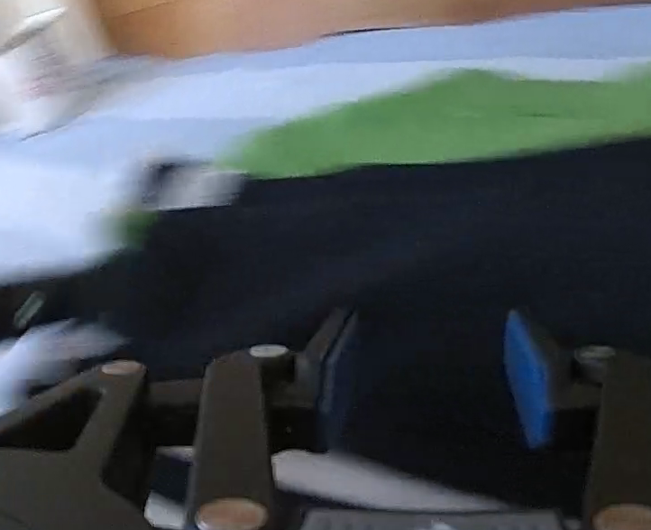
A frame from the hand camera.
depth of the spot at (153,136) The camera sees the spot at (153,136) at a depth of 0.355 meters.
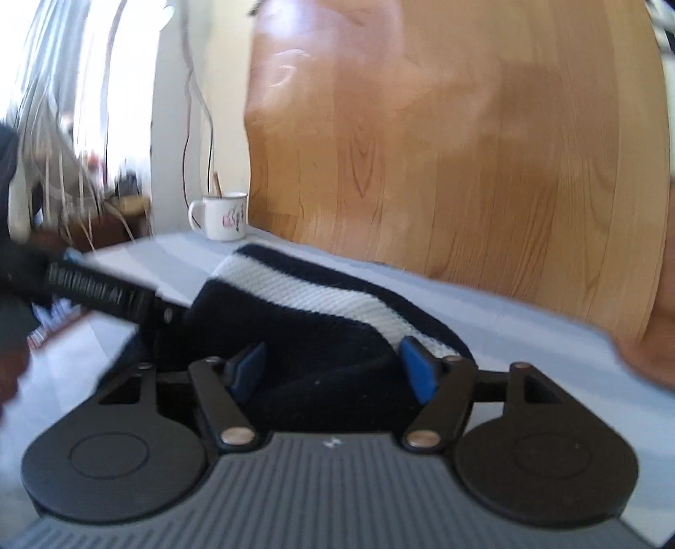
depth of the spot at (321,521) The camera sees the spot at (321,521) at a depth of 0.037 meters.
